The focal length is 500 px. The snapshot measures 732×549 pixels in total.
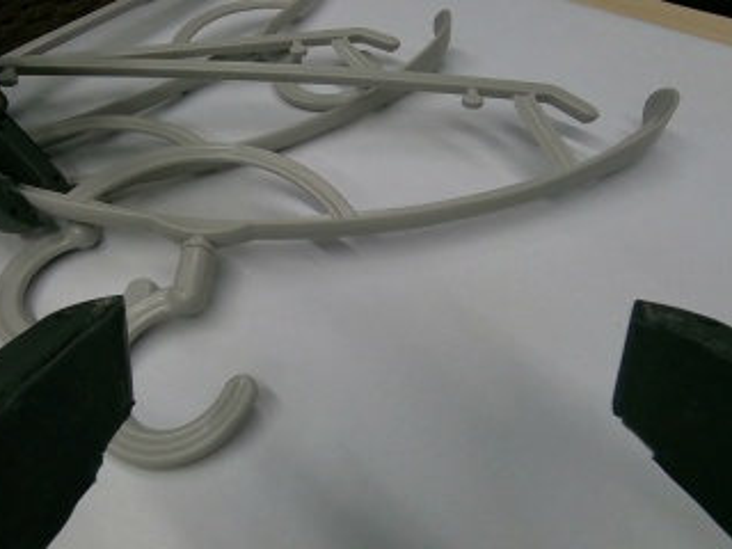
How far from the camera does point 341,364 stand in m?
0.178

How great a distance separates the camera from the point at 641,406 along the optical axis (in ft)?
0.291

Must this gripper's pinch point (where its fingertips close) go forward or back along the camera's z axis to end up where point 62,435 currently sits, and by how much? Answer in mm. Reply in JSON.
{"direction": "back", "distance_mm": 53}

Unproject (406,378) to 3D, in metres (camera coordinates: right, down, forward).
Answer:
(0.014, 0.036, 0.176)

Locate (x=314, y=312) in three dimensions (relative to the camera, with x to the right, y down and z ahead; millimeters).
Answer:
(-20, 15, 193)

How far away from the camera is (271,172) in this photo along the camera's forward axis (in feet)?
0.762

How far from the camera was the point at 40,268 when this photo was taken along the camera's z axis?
201mm

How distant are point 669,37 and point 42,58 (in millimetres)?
372

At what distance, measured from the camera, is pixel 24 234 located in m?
0.213

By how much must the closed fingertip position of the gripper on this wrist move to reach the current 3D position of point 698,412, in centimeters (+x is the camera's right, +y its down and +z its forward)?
(5.2, 1.5, -3.3)

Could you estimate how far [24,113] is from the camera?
277 millimetres

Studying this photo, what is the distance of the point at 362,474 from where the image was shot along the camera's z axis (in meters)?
0.155

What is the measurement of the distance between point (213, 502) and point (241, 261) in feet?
0.315

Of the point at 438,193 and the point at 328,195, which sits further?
the point at 438,193

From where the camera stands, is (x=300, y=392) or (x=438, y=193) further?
(x=438, y=193)

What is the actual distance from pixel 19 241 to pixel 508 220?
22.0 cm

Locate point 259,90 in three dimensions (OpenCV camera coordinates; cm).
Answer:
(-6.4, -11.0, 29.2)

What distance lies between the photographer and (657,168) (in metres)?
0.252

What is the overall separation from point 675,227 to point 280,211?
17.3 centimetres

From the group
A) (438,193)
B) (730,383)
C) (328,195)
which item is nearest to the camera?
(730,383)

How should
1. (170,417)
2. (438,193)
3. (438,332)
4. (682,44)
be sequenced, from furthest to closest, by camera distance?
(682,44), (438,193), (438,332), (170,417)

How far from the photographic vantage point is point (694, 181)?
0.246 metres

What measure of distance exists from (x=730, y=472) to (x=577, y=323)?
0.121 metres

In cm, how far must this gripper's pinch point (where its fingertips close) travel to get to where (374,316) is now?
8.0

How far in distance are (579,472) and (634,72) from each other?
254 mm

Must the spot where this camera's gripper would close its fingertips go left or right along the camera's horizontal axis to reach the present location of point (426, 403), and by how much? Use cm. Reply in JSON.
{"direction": "right", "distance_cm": 2.1}

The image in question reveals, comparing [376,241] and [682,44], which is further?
[682,44]
